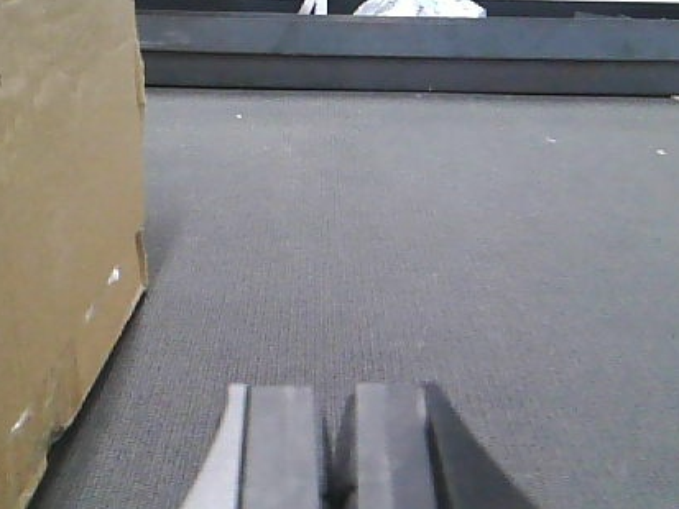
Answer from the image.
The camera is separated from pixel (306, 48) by 894 millimetres.
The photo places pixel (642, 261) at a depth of 532 millimetres.
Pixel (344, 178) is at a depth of 662 millimetres.
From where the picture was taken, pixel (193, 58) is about 902 millimetres away.
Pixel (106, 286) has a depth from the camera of 396 millimetres.
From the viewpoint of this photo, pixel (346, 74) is 914 millimetres away.
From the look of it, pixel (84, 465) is 342 millimetres from the camera.
